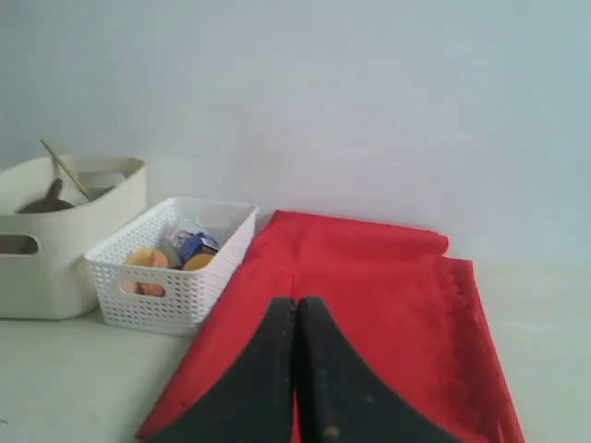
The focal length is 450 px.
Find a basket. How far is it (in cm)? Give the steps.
Location: (177, 313)
Opposite edges: (85, 255), (233, 271)
Apparent span = sqrt((233 - 85)**2 + (271 - 255)**2) = 149 px
Physical span ~ 17.1 cm
Depth = focal length * physical span / apparent span = 450 * 17.1 / 149 = 51.6 cm
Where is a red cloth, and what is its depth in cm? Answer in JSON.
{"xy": [403, 302], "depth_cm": 57.3}
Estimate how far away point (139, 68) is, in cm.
65.7
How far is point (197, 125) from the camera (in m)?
0.678
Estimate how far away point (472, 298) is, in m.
0.569
